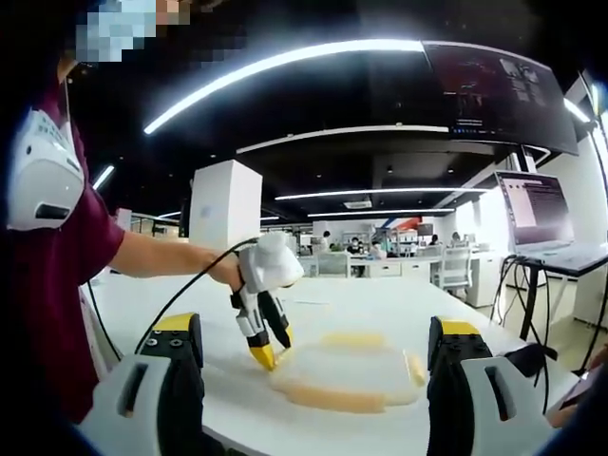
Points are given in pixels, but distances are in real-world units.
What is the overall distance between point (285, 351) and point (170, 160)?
4.444 m

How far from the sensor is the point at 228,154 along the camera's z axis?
340.6 centimetres

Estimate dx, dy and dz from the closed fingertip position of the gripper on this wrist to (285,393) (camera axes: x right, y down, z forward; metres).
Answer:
(-0.050, 0.154, 0.069)

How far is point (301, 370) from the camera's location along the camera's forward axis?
25.6cm

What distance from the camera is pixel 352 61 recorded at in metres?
1.645

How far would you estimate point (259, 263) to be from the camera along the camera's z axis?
9.94 inches

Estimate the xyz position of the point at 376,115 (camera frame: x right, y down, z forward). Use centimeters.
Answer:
(90.8, -174.0, 253.3)

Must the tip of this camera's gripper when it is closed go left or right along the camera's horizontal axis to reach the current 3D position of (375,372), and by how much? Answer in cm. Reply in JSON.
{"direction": "right", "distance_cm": 7.8}

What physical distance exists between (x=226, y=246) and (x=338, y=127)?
8.583 feet

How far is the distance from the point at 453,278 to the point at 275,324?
2.651 metres

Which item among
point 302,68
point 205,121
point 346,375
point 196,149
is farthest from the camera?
point 196,149

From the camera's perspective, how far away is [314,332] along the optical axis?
0.420 meters

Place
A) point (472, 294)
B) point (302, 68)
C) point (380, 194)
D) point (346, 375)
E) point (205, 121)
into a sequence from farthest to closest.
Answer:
point (380, 194) → point (205, 121) → point (472, 294) → point (302, 68) → point (346, 375)

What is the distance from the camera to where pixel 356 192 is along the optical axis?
517.8 centimetres

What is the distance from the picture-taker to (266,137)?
10.079 ft

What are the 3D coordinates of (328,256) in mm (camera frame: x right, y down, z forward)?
(163, 307, 2584)

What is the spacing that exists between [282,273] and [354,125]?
316.9cm

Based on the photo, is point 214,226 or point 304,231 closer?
point 214,226

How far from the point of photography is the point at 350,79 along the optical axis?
1935 millimetres

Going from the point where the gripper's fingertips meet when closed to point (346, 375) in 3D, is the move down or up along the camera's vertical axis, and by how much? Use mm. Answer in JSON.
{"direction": "down", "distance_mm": 157}

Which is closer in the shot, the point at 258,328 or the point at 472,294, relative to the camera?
the point at 258,328

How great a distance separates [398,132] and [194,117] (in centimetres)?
329.0

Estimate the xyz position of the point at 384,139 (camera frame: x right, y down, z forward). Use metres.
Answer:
(1.181, -1.604, 3.058)

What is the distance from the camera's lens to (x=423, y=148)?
124.60 inches

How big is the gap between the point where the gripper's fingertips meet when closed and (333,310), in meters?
0.498

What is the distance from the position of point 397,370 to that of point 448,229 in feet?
21.851

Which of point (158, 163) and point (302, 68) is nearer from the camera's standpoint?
point (302, 68)
